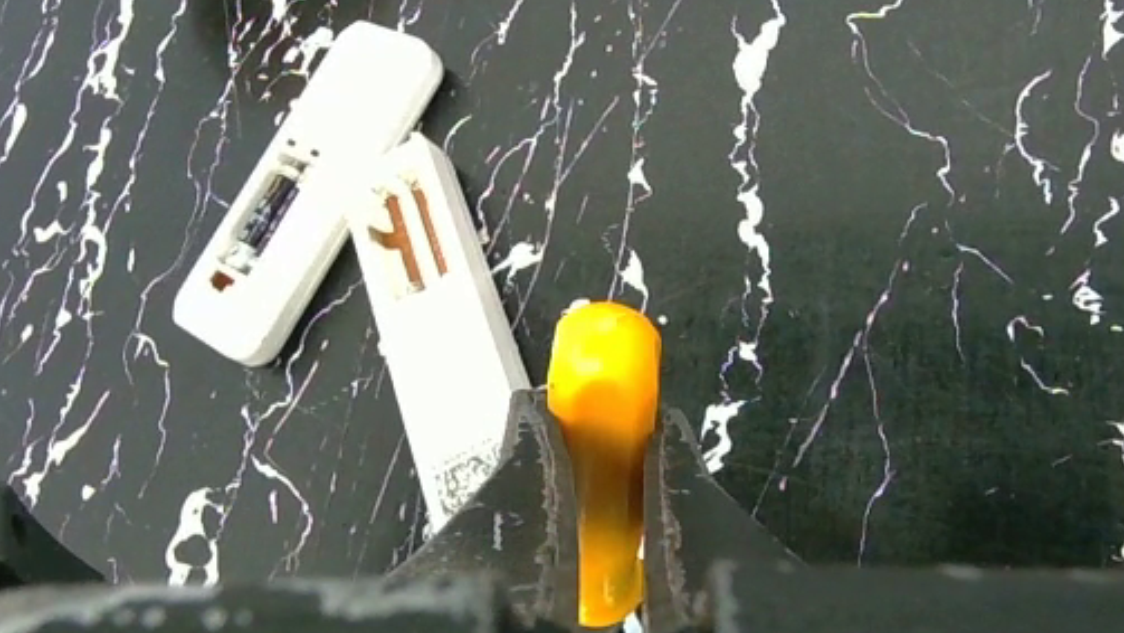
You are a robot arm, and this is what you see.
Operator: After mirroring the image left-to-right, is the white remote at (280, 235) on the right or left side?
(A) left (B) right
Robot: (B) right
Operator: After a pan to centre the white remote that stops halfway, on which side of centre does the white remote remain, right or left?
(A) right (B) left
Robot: (B) left
